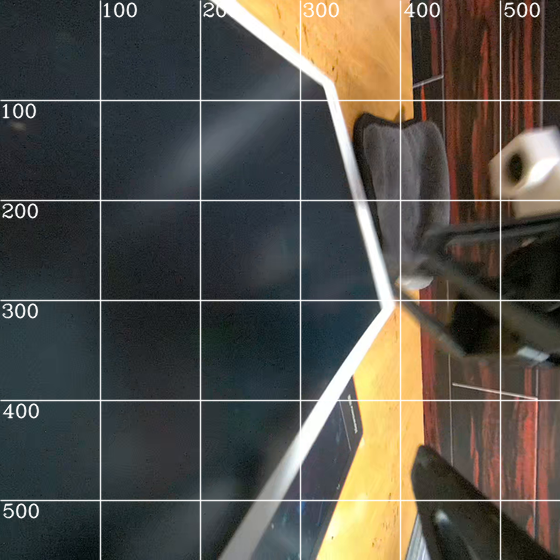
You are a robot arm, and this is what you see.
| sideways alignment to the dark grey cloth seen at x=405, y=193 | right 14.4 centimeters |
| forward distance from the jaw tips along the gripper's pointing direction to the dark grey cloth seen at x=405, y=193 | 25.4 centimeters |
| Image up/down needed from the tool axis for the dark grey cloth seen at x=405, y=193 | up |
